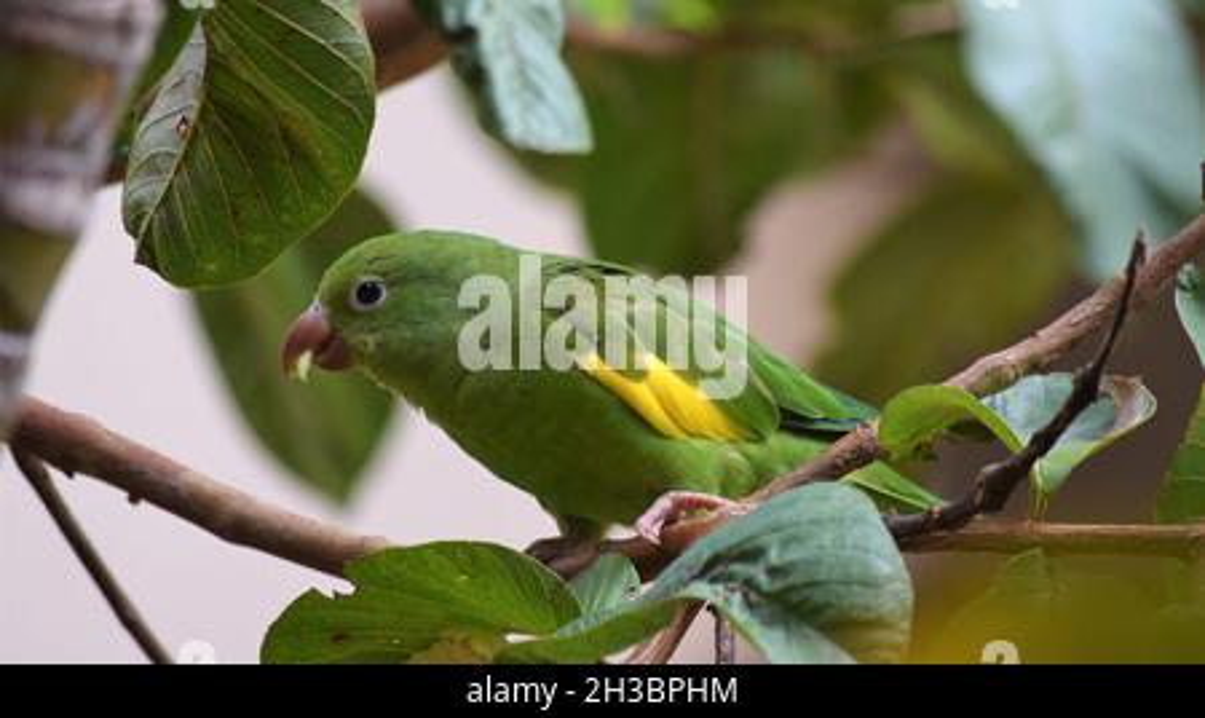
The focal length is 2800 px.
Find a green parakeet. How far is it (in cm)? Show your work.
Pixel: (582, 397)
Edges: (319, 301), (919, 494)
Span in the image = sqrt((919 - 319)^2 + (494 - 301)^2) = 630 px
Real span: about 19.5 cm
Distance = focal length * real span / span in the image = 2800 * 19.5 / 630 = 86.7 cm
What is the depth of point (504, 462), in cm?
87.6
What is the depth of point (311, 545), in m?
0.737
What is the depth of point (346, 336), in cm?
87.5
